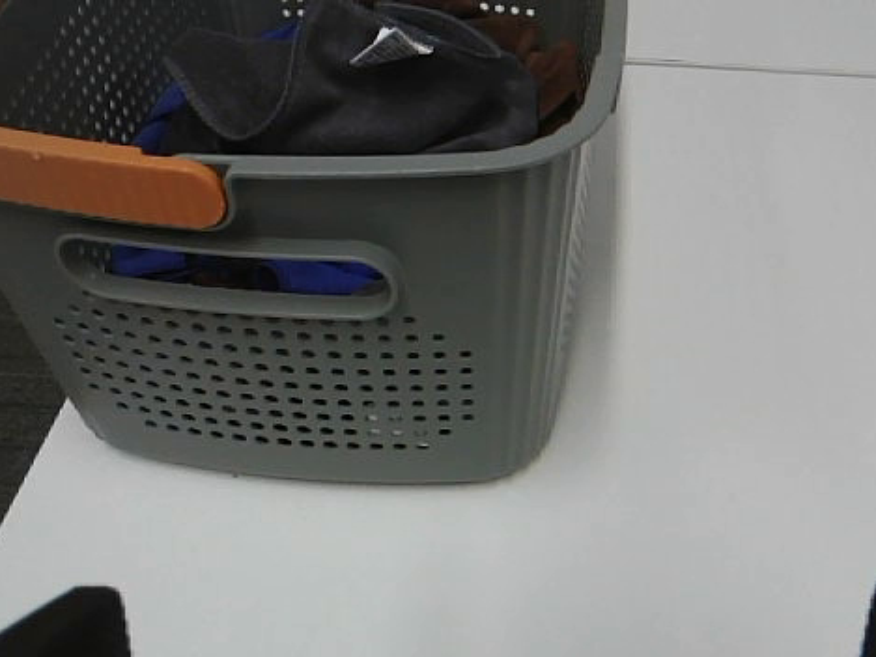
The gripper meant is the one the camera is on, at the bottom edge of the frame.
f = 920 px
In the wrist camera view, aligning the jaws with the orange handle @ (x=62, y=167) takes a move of 13.3 centimeters to the left and 4.0 centimeters up.
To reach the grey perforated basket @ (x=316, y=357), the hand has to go left.
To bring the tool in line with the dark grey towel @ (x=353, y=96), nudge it left.
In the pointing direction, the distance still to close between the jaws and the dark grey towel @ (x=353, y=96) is 36.5 centimeters.
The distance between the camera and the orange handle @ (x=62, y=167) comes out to 29.1 centimeters.
